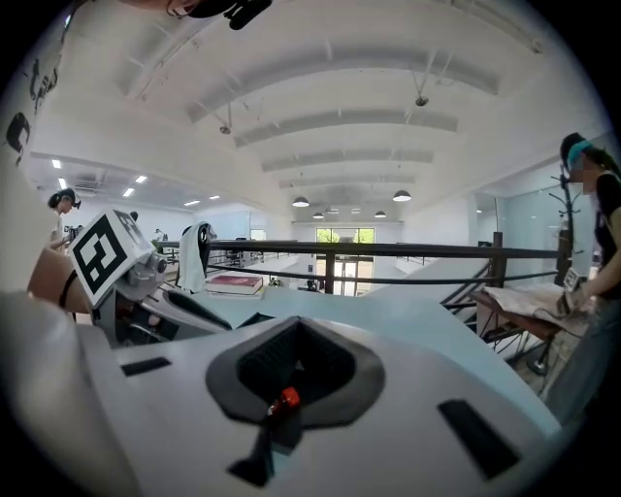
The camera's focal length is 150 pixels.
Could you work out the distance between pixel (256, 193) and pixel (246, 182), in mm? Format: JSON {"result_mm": 554}
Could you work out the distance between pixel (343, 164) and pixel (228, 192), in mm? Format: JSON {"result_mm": 3575}
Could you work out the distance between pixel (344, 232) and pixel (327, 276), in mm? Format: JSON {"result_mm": 5907}
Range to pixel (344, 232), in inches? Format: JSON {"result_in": 258.4}
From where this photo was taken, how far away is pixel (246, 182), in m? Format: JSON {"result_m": 4.206}
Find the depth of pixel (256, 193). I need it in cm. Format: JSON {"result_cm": 467.6}
